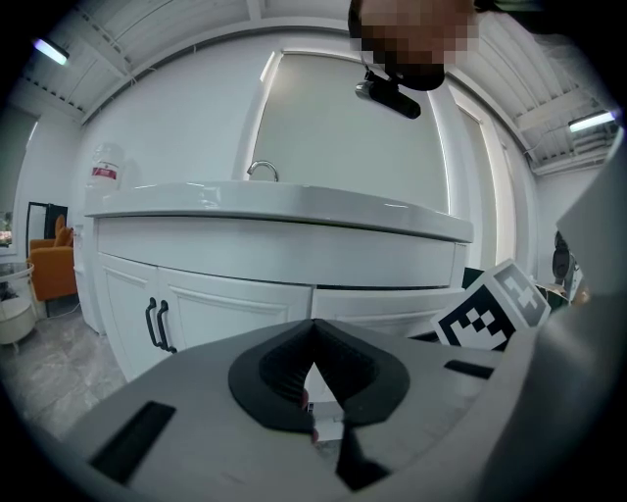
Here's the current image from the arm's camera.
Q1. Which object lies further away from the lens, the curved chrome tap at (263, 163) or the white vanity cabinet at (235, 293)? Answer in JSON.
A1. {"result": "curved chrome tap"}

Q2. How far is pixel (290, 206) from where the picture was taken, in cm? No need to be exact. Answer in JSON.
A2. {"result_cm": 19}

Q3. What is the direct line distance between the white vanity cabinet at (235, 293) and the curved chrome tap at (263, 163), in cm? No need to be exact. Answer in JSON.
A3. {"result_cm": 56}

